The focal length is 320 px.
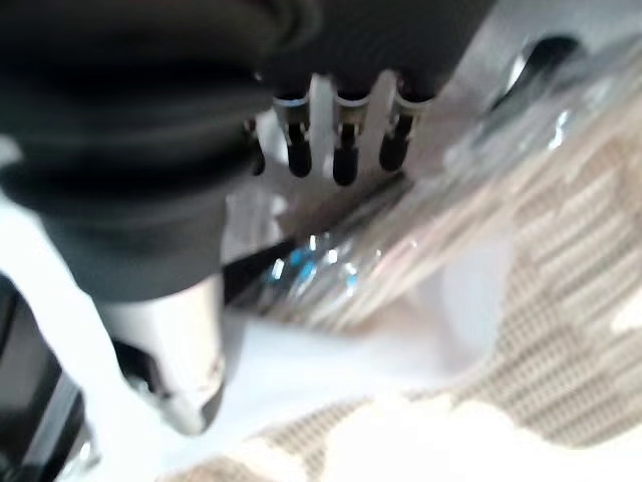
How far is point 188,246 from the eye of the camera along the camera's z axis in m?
0.073

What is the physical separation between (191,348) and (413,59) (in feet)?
0.312

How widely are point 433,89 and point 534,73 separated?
15.9 centimetres

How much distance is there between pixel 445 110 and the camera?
0.623 feet

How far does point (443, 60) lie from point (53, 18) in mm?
70

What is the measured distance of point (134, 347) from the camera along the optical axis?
90mm

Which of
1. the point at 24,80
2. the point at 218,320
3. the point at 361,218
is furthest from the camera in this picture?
the point at 361,218

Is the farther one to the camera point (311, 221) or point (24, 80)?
point (311, 221)

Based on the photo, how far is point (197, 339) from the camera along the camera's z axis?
96mm

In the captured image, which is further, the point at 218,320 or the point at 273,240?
the point at 273,240

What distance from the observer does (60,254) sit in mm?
69

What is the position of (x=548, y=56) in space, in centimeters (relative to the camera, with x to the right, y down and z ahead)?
(14.3, -11.8, 18.6)

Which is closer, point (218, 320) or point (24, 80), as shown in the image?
point (24, 80)

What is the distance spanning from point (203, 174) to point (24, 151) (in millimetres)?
28

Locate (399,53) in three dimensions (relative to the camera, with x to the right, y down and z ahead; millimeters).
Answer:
(19, -42, 65)

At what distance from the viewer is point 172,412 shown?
110 millimetres

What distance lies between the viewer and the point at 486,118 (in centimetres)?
19.4

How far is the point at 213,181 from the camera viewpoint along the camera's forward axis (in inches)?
2.53

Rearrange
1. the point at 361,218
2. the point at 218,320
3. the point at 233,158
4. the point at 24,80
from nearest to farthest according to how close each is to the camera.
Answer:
the point at 24,80 → the point at 233,158 → the point at 218,320 → the point at 361,218

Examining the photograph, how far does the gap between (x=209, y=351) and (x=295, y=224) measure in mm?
116

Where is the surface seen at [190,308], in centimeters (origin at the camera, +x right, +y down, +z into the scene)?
(-3.2, 1.4, 8.6)

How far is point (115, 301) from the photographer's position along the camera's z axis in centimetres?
7.8

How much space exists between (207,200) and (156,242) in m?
0.014
